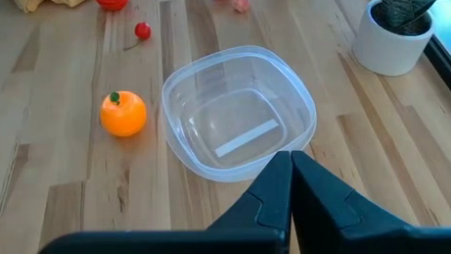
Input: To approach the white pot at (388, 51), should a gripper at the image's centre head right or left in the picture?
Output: Right
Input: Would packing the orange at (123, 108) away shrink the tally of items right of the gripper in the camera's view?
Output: No
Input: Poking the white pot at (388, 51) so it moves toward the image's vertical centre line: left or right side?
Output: Right
